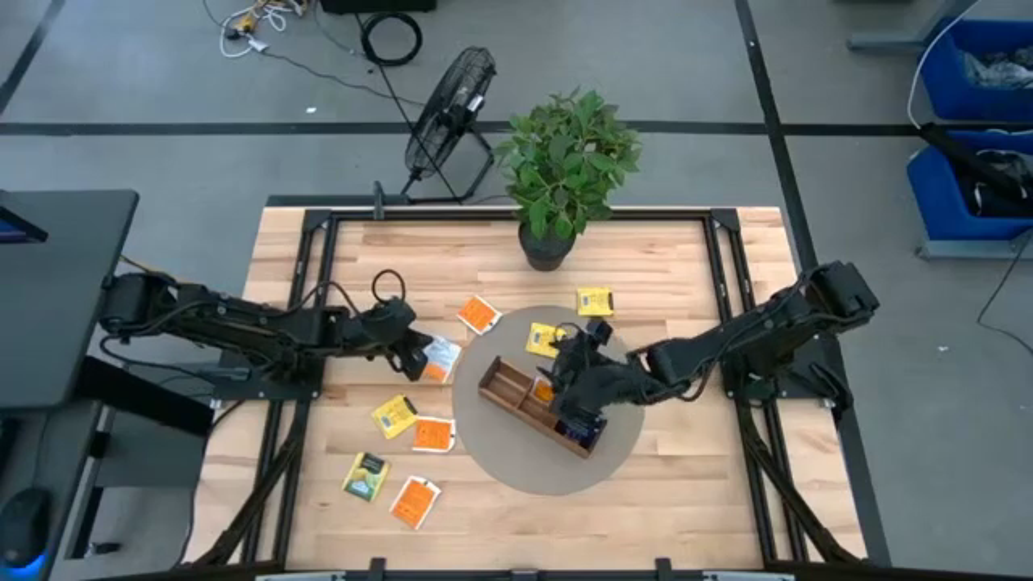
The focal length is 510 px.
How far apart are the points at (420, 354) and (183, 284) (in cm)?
37.7
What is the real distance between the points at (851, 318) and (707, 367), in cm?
19.0
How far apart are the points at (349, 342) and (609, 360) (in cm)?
42.5
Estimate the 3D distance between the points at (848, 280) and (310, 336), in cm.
78.5
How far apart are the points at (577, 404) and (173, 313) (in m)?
0.608
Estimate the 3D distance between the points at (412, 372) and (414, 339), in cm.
7.4
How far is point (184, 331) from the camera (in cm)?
77.1
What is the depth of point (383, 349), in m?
0.926
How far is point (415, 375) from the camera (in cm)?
91.8
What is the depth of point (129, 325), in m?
0.688
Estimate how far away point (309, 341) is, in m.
0.820
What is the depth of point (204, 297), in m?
0.723
